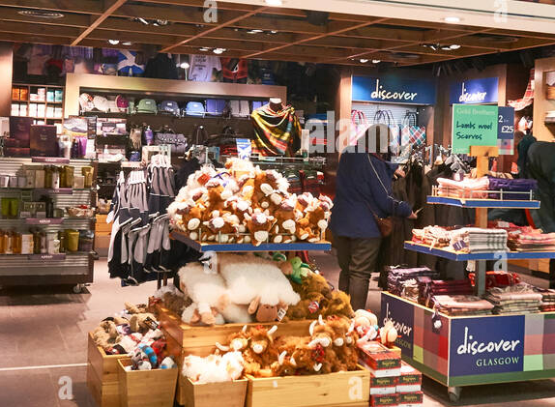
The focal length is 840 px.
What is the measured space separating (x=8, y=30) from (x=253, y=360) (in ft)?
23.5

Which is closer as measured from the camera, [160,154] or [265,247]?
[265,247]

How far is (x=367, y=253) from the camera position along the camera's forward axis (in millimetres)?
7175

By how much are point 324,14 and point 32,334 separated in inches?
159

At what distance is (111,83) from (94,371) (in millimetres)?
7825

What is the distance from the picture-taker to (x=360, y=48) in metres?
10.9

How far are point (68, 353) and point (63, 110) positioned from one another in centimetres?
670

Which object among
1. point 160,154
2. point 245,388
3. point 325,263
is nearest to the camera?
point 245,388

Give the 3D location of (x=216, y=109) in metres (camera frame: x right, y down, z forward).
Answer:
(-0.97, -1.51, 13.62)

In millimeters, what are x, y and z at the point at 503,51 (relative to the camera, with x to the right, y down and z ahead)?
(3031, -2039, 10994)

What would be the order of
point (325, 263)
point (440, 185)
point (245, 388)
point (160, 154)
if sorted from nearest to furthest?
1. point (245, 388)
2. point (440, 185)
3. point (160, 154)
4. point (325, 263)

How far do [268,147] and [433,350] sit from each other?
741cm

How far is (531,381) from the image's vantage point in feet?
20.6

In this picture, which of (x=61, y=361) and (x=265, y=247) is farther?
(x=61, y=361)

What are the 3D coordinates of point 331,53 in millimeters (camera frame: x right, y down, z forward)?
(762, -2109, 11735)

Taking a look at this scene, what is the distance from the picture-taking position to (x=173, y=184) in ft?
29.0

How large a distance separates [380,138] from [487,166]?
364 cm

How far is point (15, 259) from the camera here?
9.28 metres

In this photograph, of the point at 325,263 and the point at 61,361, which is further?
the point at 325,263

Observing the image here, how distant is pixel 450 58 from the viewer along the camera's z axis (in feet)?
39.0

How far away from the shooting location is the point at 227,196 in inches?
206

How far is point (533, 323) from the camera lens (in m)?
5.83

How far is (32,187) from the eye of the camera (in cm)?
923
